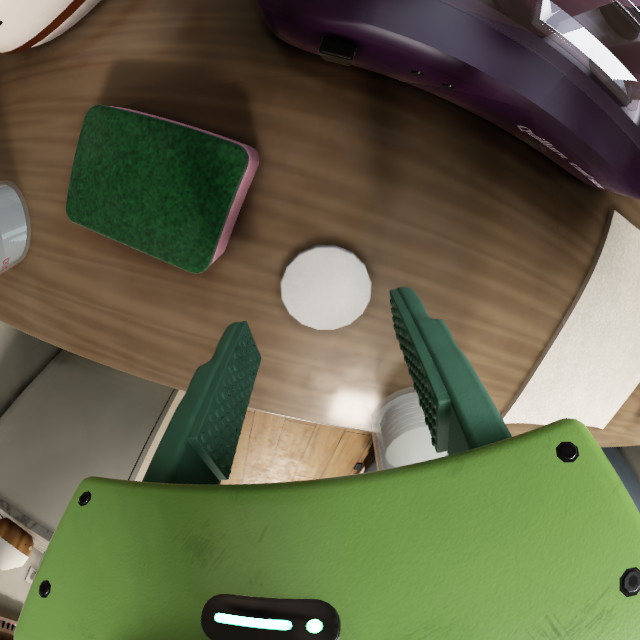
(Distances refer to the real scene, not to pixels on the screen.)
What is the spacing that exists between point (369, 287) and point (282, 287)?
49mm

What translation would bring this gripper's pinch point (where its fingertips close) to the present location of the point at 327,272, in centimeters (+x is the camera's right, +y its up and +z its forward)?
(0.3, 2.5, 2.2)

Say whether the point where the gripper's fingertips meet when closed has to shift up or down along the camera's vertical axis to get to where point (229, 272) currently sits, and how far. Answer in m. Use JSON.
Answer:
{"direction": "up", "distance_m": 0.027}

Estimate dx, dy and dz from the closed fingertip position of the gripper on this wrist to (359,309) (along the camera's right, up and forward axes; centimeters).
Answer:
(2.2, 0.5, 3.3)

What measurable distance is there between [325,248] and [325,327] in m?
0.048

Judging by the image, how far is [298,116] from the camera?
0.132m

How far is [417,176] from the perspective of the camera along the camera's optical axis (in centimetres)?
14.6

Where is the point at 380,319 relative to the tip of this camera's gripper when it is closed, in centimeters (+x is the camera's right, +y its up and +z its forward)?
(3.6, 0.0, 4.1)

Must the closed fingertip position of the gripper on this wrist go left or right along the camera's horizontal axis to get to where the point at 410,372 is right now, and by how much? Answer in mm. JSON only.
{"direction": "right", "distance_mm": 32}

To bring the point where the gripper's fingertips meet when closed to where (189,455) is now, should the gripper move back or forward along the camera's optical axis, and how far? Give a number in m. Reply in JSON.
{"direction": "back", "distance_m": 0.069}

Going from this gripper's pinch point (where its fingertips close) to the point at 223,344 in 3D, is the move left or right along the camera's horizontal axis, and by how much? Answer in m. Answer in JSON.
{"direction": "left", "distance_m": 0.040}

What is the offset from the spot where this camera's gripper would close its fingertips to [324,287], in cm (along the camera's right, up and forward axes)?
(0.2, 1.8, 2.6)

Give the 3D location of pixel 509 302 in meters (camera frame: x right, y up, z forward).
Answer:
(0.126, 0.012, 0.180)

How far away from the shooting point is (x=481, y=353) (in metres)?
0.200

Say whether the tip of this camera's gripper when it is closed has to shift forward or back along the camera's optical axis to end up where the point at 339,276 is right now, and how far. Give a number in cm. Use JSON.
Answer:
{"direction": "forward", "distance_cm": 2.3}

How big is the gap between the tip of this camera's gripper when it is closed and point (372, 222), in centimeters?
6.0

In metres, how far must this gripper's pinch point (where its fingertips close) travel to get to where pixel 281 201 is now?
0.066

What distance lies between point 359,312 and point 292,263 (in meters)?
0.048

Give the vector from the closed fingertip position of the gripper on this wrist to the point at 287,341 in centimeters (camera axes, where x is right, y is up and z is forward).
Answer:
(-2.1, -1.4, 5.0)

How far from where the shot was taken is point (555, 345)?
0.625ft
